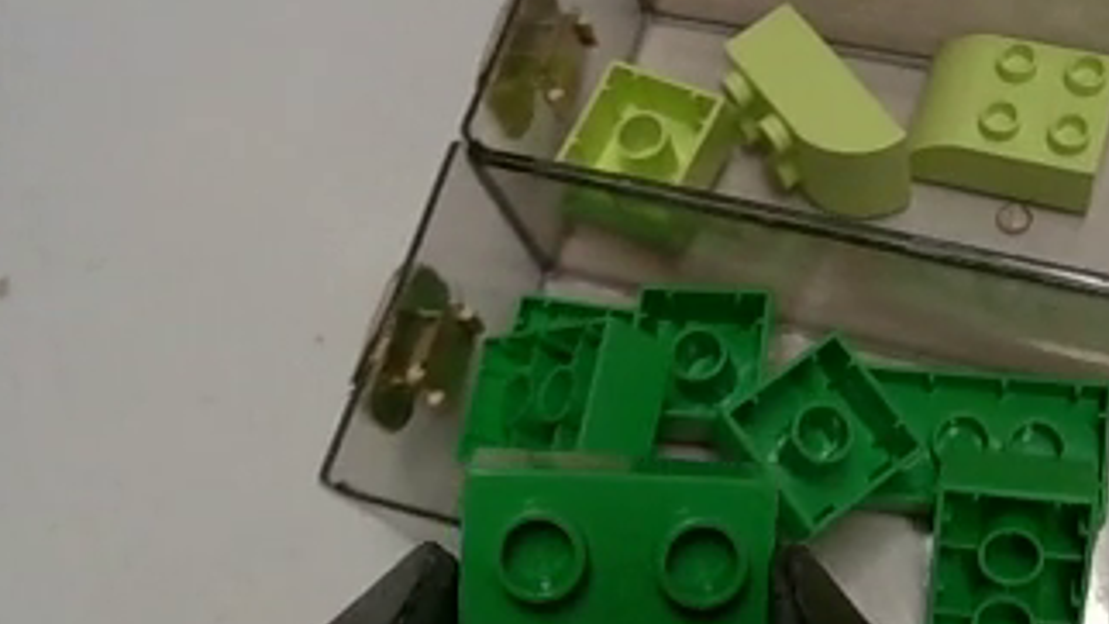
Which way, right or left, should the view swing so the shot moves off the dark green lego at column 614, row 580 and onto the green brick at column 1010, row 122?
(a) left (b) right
b
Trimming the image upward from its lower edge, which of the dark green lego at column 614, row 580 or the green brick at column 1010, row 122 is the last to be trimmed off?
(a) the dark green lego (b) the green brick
b
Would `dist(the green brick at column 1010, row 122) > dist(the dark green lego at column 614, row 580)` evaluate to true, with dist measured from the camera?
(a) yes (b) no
a
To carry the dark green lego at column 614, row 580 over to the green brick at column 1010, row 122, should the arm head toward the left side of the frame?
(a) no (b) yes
a
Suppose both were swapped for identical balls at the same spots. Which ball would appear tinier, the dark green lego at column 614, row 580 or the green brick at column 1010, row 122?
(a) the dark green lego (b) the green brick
b
